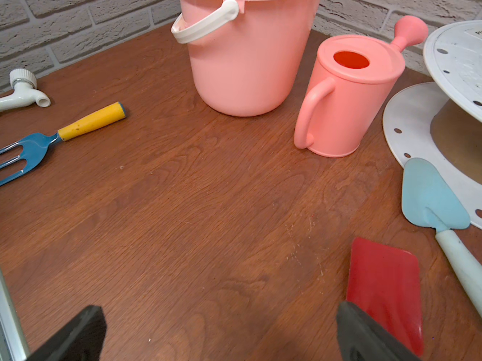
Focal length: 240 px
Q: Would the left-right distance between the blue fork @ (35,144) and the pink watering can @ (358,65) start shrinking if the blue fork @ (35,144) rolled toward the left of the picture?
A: No.
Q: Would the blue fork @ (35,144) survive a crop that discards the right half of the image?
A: Yes.
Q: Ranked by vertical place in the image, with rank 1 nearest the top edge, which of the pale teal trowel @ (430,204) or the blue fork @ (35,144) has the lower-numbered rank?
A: The blue fork.
